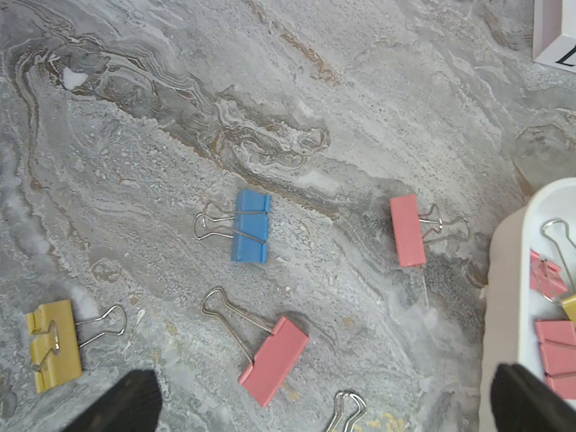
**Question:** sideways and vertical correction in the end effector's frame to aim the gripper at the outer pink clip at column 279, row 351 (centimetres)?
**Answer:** You'd move 3.2 cm to the left and 12.4 cm down.

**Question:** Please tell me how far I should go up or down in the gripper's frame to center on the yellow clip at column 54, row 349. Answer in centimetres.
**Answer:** The TCP, moving up or down in the tool frame to center on the yellow clip at column 54, row 349, needs to go 10.6 cm down.

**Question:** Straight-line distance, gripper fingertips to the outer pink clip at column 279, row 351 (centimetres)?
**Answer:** The outer pink clip at column 279, row 351 is 16.7 cm away.

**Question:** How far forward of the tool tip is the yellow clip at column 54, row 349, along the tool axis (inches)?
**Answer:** Something like 3.7 in.

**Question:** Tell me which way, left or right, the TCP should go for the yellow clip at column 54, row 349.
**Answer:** Confirmed: left.

